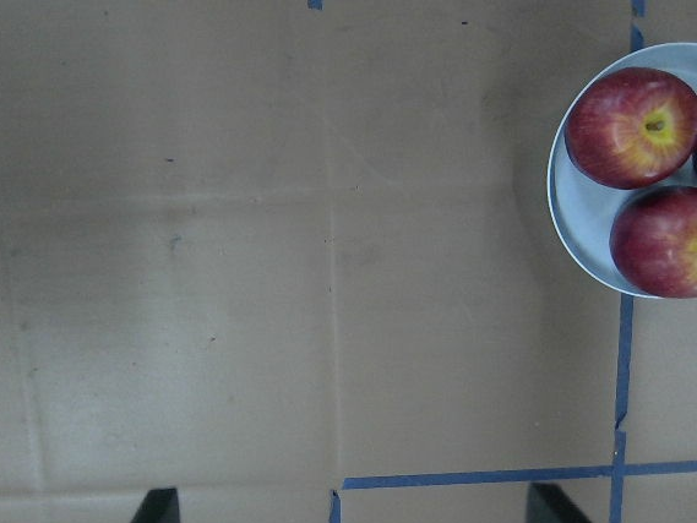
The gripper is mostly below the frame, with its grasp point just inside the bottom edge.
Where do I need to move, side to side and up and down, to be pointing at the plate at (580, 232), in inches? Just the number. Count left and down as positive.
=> -7.6, -3.1
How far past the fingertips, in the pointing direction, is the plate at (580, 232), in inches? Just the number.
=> 11.3
